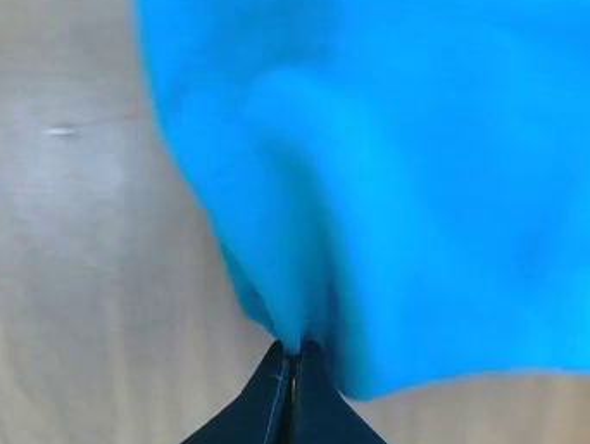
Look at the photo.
I want to know how far point column 418, row 387 is from the camera.
Answer:
Approx. 7.0 inches
Range to point column 513, row 21?
Answer:
Approx. 5.4 inches
What distance separates point column 582, row 194 from the camera?
Answer:
Approx. 6.1 inches
